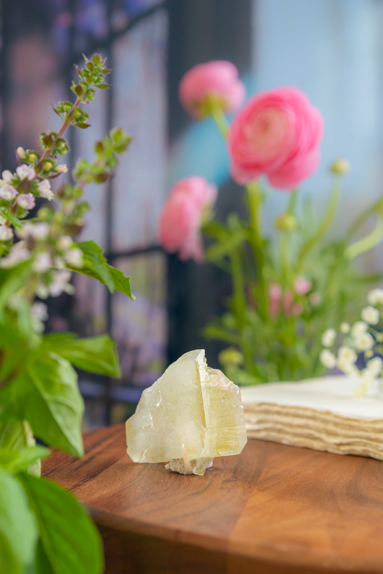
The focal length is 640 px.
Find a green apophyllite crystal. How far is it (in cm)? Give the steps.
Position in the image: (187, 417)
Edges: (134, 461), (232, 383)
Size in pixels = sqrt((232 - 134)**2 + (461 - 383)**2) = 125 px
Real size ~ 5.5 cm
Distance from the camera = focal length * real size / size in pixels = 640 * 5.5 / 125 = 28.2 cm
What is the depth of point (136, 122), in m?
0.60
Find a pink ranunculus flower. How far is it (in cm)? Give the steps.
Position in the image: (275, 139)
Edges: (246, 182), (304, 94)
Size in pixels = sqrt((304 - 246)**2 + (182 - 94)**2) = 105 px
Real size ~ 7.8 cm
Distance from the camera = focal length * real size / size in pixels = 640 * 7.8 / 105 = 47.5 cm
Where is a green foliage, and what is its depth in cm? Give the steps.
Position in the image: (103, 269)
Edges: (77, 244), (134, 300)
Size in pixels = sqrt((134 - 77)**2 + (300 - 244)**2) = 80 px
Real size ~ 2.9 cm
Distance from the camera = focal length * real size / size in pixels = 640 * 2.9 / 80 = 23.2 cm
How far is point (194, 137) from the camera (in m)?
0.65
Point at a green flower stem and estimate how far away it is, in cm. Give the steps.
Position in the image: (257, 243)
Edges: (252, 182), (264, 320)
Size in pixels = sqrt((264 - 252)**2 + (320 - 182)**2) = 139 px
Real size ~ 11.5 cm
Distance from the camera = focal length * real size / size in pixels = 640 * 11.5 / 139 = 52.9 cm
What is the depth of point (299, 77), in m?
0.69
